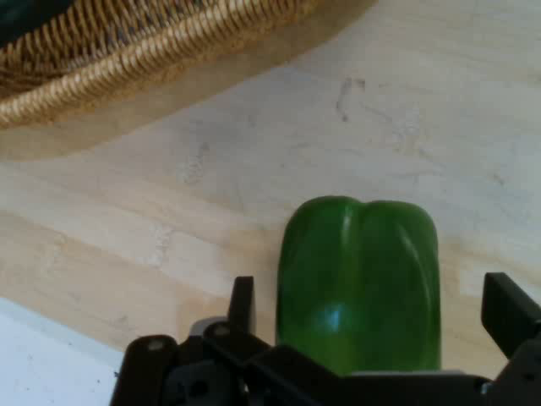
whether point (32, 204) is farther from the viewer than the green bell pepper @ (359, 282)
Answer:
yes
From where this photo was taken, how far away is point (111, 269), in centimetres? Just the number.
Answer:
26.4
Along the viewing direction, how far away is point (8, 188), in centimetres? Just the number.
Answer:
28.2
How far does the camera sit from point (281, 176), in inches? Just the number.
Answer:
9.9
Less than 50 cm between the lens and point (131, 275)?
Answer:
yes
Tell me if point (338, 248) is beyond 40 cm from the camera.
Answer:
no
